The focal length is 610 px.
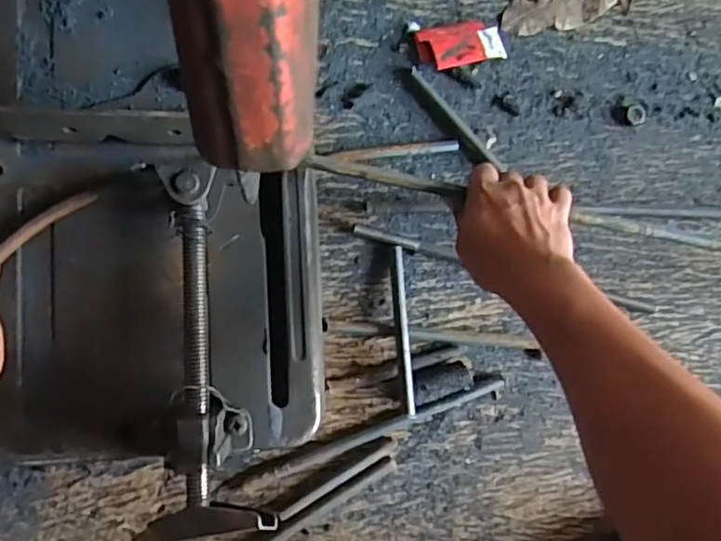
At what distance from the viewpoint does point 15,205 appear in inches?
18.54

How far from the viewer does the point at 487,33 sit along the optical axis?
1.931 ft

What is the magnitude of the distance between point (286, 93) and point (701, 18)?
2.164 ft

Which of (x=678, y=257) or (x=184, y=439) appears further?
(x=678, y=257)

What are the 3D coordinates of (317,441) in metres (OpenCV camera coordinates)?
(-0.038, 0.153, 0.541)

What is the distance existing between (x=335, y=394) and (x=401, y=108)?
0.906 feet

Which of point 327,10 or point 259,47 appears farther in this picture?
point 327,10

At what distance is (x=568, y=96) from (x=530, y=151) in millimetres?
68

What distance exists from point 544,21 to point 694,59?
163 mm

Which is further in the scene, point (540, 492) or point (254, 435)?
point (540, 492)

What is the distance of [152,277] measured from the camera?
1.556 ft

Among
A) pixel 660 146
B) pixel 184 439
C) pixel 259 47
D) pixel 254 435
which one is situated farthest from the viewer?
pixel 660 146

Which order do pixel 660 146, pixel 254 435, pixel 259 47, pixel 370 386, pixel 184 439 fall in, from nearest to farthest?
1. pixel 259 47
2. pixel 184 439
3. pixel 254 435
4. pixel 370 386
5. pixel 660 146

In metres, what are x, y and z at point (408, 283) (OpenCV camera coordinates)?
(0.045, 0.012, 0.564)

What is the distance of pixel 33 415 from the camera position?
1.498 feet

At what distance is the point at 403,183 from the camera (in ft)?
1.594

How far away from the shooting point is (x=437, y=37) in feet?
1.913

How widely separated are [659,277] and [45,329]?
1.803 ft

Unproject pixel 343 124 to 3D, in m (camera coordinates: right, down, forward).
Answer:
(-0.016, -0.139, 0.576)

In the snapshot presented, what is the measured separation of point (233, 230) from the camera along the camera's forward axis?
0.488 m

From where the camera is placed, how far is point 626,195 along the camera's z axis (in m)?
0.599

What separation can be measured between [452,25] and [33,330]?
1.515ft

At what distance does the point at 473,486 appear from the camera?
0.552m
